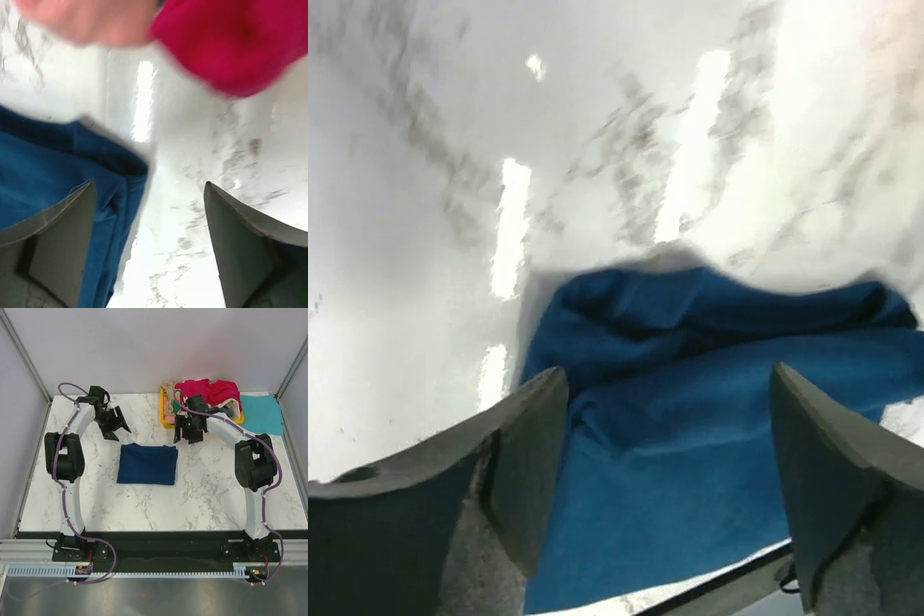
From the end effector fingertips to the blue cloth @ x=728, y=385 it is 6.5 cm.
